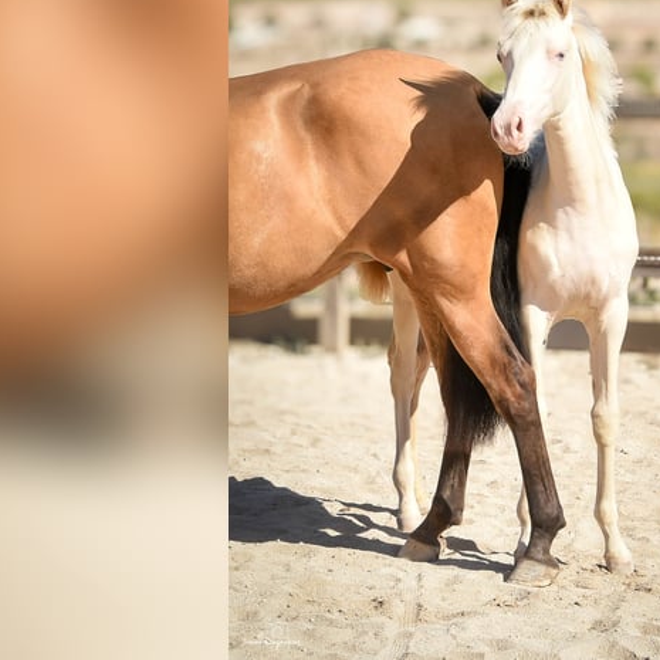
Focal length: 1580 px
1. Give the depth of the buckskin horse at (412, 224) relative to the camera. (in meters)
roughly 4.42 meters
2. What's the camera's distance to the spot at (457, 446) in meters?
roughly 4.78 meters
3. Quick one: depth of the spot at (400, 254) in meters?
roughly 4.44 meters
